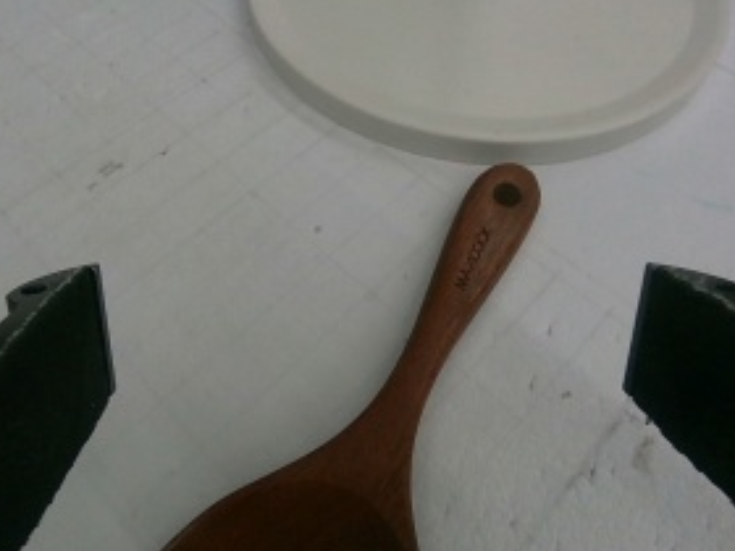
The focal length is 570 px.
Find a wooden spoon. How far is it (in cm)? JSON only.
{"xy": [316, 520], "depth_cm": 13.9}
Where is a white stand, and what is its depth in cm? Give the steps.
Pixel: (526, 66)
Edges: (269, 56), (715, 56)
Apparent size = 715 - 269 = 446 px
Real size: about 17.6 cm
Depth = focal length * real size / apparent size = 570 * 17.6 / 446 = 22.5 cm
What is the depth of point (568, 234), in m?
0.195
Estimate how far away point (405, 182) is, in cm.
20.7
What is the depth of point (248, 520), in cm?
13.8
